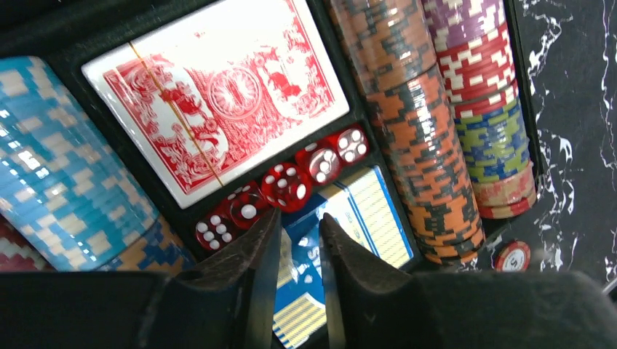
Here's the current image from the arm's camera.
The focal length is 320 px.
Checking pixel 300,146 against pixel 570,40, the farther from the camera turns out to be pixel 570,40.
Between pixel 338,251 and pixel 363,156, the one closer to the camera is pixel 338,251.
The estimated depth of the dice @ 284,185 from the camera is 147 millimetres.
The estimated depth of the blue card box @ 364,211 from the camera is 166 millimetres.
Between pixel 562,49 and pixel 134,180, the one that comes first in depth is pixel 134,180.
